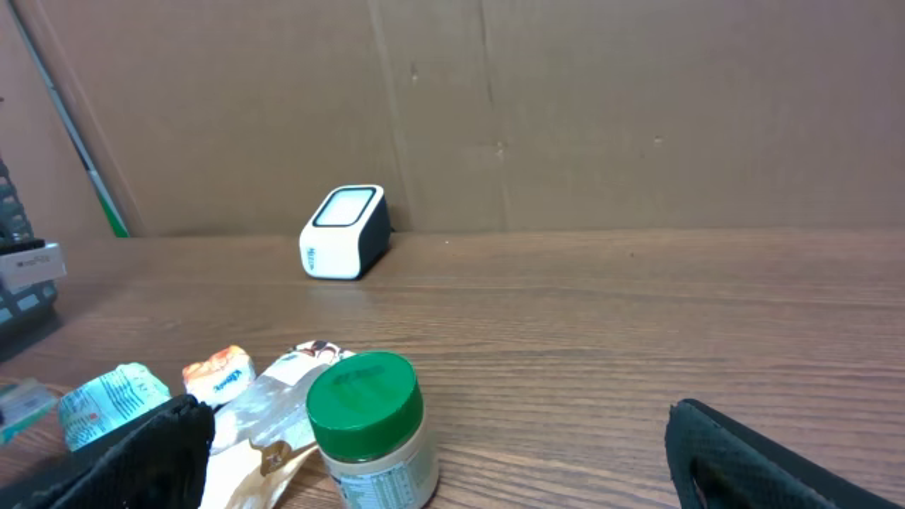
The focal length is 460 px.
Question: The jar at [365, 403] closer than 0.07 meters to the fingertips?
Answer: no

